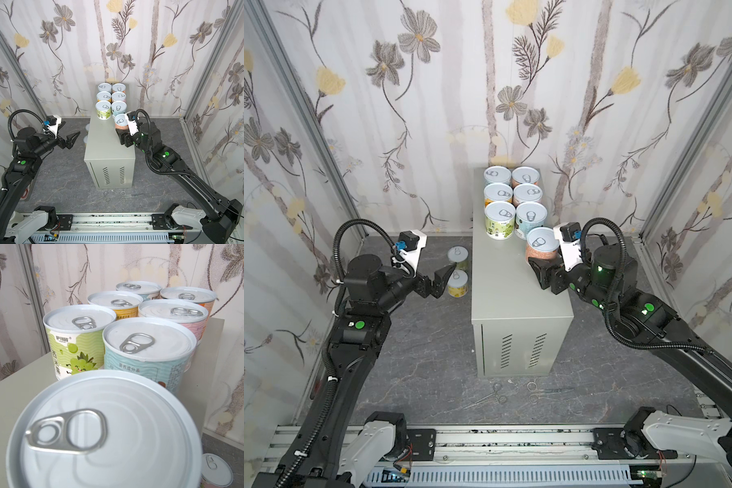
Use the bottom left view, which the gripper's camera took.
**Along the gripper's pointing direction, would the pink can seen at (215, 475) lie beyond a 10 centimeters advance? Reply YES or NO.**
YES

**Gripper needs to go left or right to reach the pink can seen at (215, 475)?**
right

